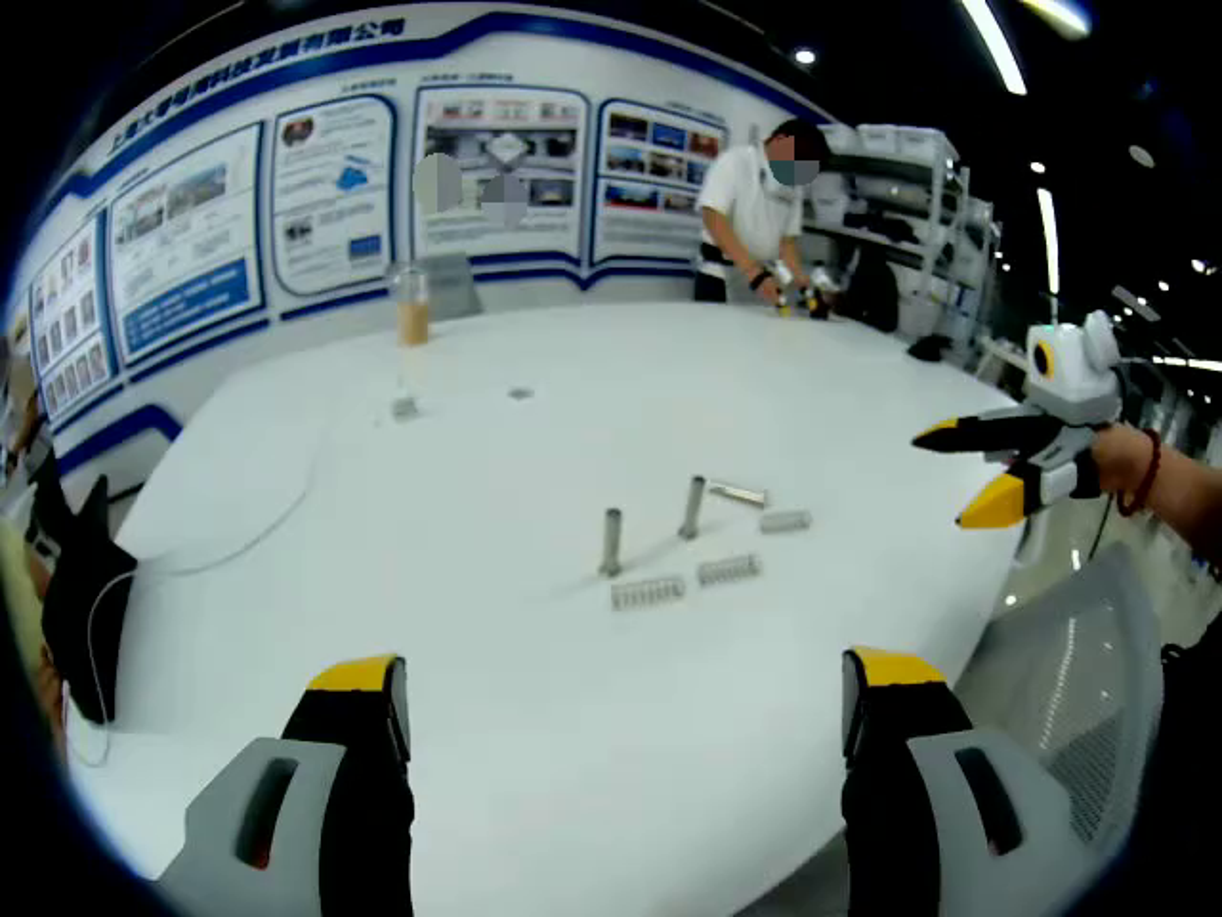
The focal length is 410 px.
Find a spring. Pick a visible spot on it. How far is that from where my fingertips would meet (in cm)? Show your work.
Where the fingertips would meet: at (630, 658), depth ~ 11.6 cm
Spring: at (659, 591), depth ~ 28.8 cm
Ahead = object depth - fingertip depth = 28.8 - 11.6 = 17.2 cm
Right of the fingertips ~ 2.6 cm
Down from the fingertips ~ 3.2 cm
Total distance = sqrt(ahead**2 + right**2 + down**2) = sqrt(17.2**2 + 2.6**2 + 3.2**2) = 17.7 cm
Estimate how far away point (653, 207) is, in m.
2.124
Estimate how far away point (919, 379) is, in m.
0.891
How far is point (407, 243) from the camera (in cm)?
161.8
